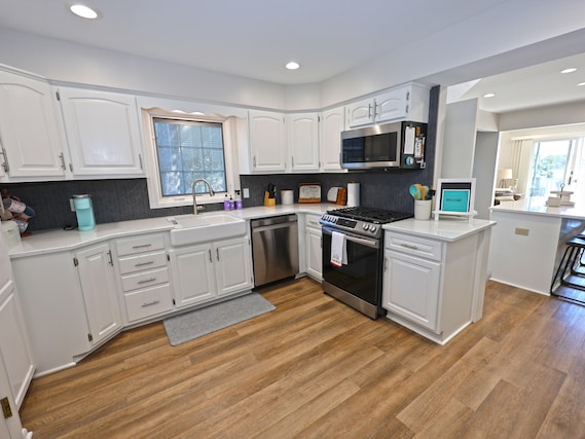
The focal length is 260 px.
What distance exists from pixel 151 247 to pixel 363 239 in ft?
6.44

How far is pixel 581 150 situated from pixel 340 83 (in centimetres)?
698

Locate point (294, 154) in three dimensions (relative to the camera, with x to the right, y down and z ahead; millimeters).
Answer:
(36, -872, 3553)

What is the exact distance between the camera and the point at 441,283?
6.61ft

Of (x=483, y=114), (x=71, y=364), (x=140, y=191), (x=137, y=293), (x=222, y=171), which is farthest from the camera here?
(x=483, y=114)

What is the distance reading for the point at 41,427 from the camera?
161cm

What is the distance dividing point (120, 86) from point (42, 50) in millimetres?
529

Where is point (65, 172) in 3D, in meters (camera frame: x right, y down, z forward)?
(-1.91, -0.40, 2.32)

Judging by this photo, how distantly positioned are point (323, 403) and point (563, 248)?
3.45 metres

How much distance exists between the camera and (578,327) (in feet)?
7.41

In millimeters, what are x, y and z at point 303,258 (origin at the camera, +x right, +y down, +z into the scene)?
(157, 514, 3463)

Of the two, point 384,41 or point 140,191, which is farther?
point 140,191

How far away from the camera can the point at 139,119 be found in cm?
261

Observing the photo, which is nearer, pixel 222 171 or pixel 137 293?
pixel 137 293

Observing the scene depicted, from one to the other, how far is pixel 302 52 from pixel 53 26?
194 centimetres

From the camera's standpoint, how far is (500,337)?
2.18m

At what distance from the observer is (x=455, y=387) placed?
1.72 metres

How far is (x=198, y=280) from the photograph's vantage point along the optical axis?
2743 mm

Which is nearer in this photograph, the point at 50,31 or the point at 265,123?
the point at 50,31

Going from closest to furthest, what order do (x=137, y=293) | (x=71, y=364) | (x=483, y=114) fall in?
(x=71, y=364)
(x=137, y=293)
(x=483, y=114)

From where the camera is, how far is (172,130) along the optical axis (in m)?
3.14

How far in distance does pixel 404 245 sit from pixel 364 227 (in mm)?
400

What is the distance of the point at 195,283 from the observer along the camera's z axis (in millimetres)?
2733
